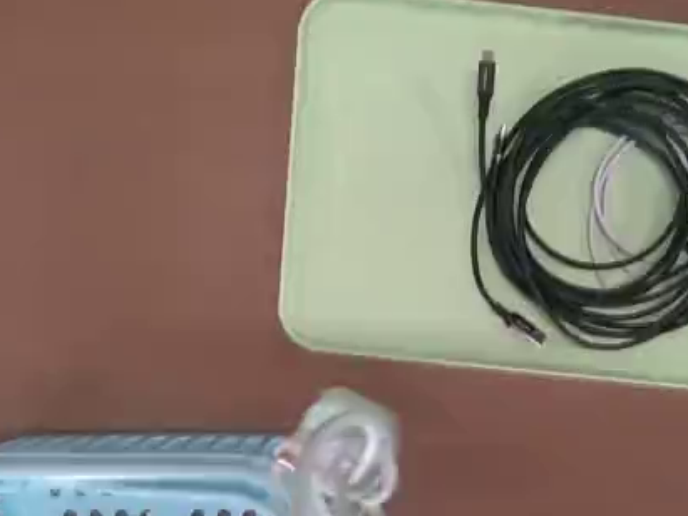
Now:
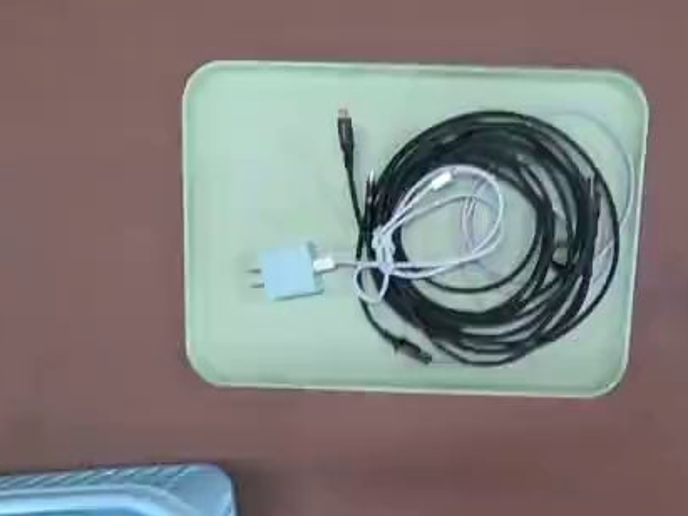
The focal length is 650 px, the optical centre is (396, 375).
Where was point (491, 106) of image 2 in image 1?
[641, 64]
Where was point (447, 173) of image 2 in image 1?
[585, 134]
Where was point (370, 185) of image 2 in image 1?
[501, 139]
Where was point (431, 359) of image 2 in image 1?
[544, 337]
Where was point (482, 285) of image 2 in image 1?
[609, 262]
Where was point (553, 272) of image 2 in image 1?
[687, 254]
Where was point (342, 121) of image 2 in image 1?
[484, 65]
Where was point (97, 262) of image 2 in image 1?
[185, 203]
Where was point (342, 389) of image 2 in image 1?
[444, 364]
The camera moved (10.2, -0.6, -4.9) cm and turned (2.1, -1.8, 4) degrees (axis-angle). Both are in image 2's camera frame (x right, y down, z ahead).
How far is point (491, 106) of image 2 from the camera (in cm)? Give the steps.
Same point in image 1: (641, 64)
Lens distortion: small
With the camera's turn undone = (641, 64) rotated by (-2.1, 1.8, -4) degrees = (639, 72)
Disparity in x = 639 - 491 = 148 px
Pixels from centre = 639 - 396 = 243 px
Depth = (focal length * move right - pixels from centre * move ahead) / disparity = (650 * 10.2 - 243 * (-4.9)) / 148 = (6630 - (-1190.7)) / 148 = 7820.7 / 148 = 52.8 cm
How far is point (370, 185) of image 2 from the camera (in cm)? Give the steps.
Same point in image 1: (501, 139)
Lens distortion: small
With the camera's turn undone = (501, 139) rotated by (-2.1, 1.8, -4) degrees = (505, 157)
Disparity in x = 505 - 370 = 135 px
Pixels from centre = 505 - 396 = 109 px
Depth = (focal length * move right - pixels from centre * move ahead) / disparity = (650 * 10.2 - 109 * (-4.9)) / 135 = (6630 - (-534.1)) / 135 = 7164.1 / 135 = 53.1 cm
